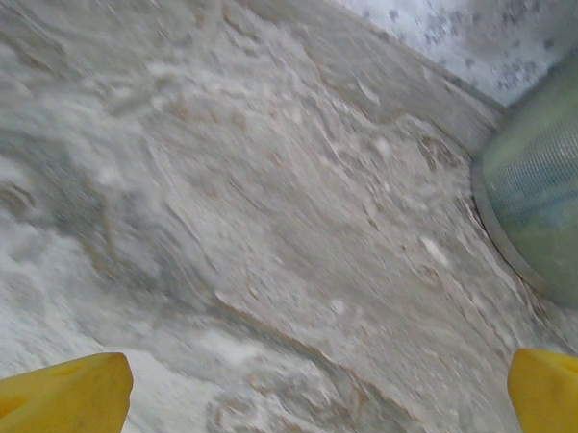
Operator: In gripper-forward terms, how far away is the bin @ 558,192 from the tips? Measure in centimetres. A rough figure will do. Digits only.
Robot: 22
Operator: What lateral offset do the fingertips have to make up to be aligned with the bin @ 558,192? Measure in centimetres. A rough figure will do.
Robot: right by 20
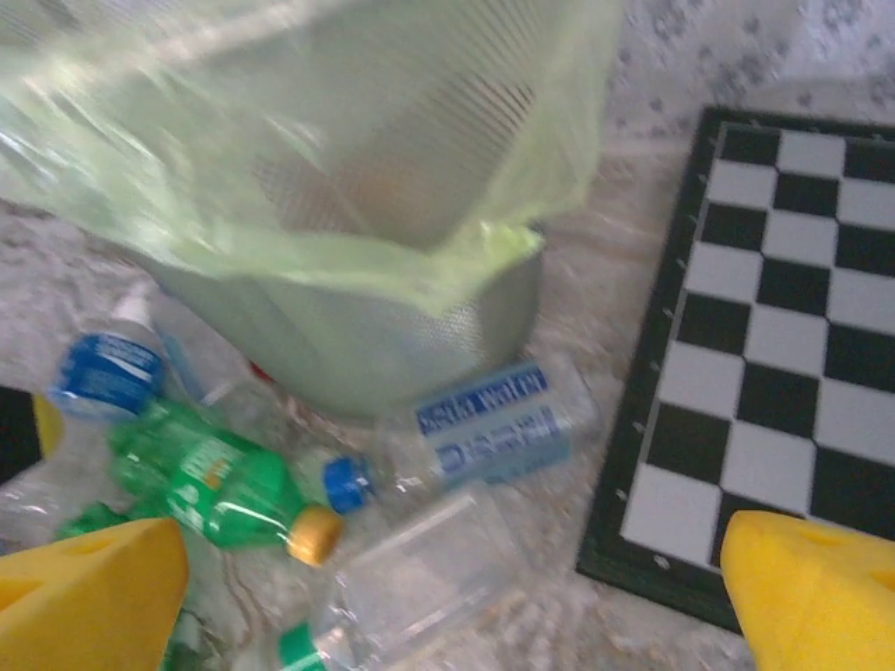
Operator: In gripper-forward terms, how far away is the blue-capped bottle @ 483,427 from the tips? Measure in centimetres. A rough figure will do. Digits only.
Robot: 18
Operator: What lateral offset do the fingertips have to make up to be aligned with the blue-capped bottle @ 483,427? Measure in centimetres. A rough figure will do.
Robot: right by 2
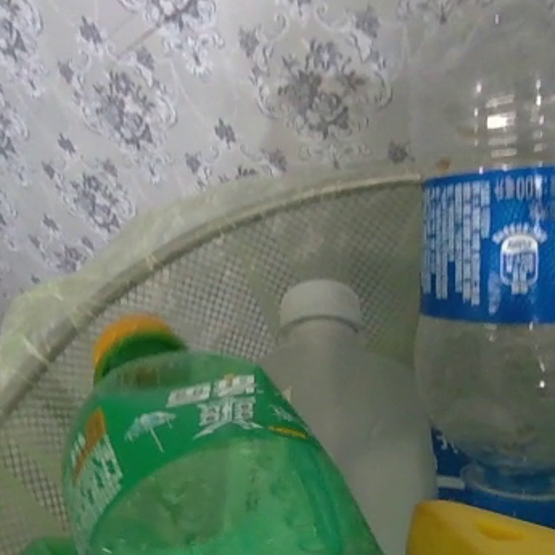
Operator: In gripper-forward terms, how far away is the blue label @ 525,314 from the tips? Measure in centimetres. A rough figure will do. Digits only.
Robot: 8
Operator: What lateral offset do the fingertips have to make up to be aligned with the blue label @ 525,314? Measure in centimetres. A rough figure will do.
Robot: right by 9
